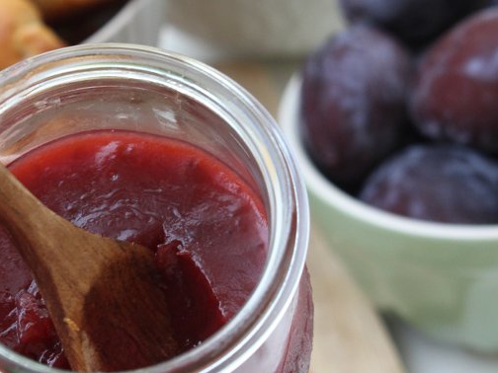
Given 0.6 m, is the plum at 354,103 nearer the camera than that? Yes.
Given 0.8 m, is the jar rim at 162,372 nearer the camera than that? Yes.
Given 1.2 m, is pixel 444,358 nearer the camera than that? Yes.
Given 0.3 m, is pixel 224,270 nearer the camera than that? No.
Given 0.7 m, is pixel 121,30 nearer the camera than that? Yes.
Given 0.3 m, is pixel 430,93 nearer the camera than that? No.
